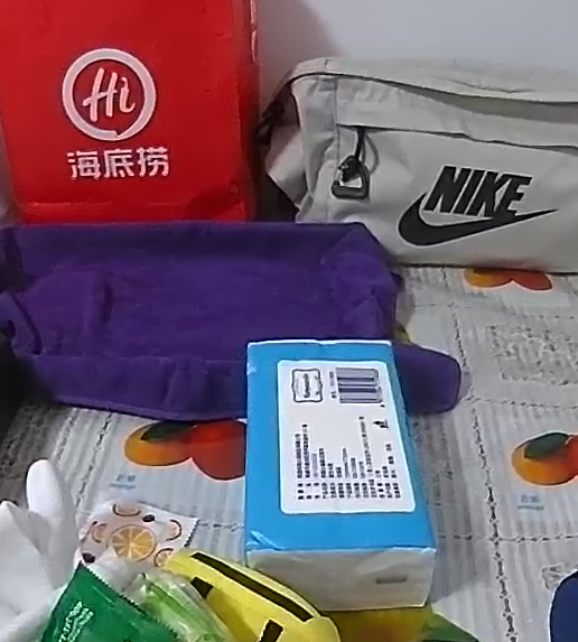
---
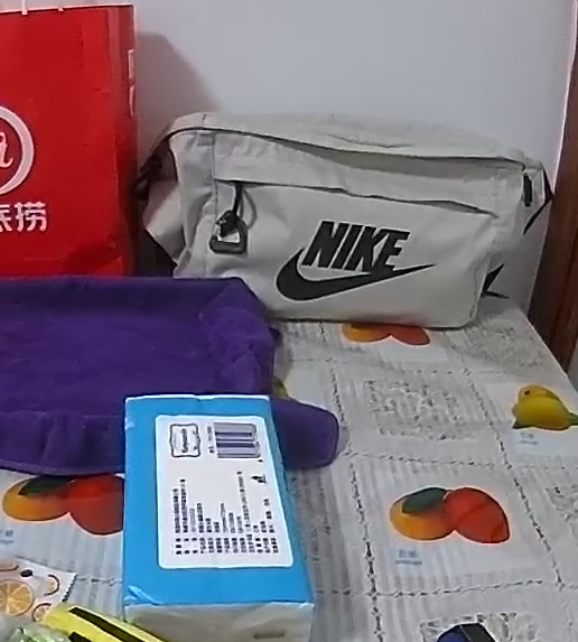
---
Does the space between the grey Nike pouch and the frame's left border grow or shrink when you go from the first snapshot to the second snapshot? shrink
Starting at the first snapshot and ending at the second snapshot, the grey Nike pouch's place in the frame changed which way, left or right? left
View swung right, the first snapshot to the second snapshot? yes
